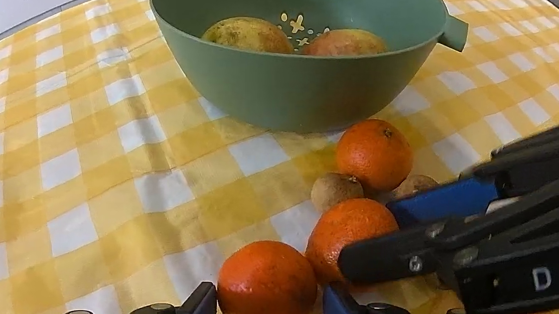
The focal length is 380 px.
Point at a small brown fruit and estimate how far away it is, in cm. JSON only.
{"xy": [331, 189], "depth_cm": 19.1}
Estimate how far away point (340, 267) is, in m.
0.143
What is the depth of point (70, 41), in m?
0.316
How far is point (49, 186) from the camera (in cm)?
21.6
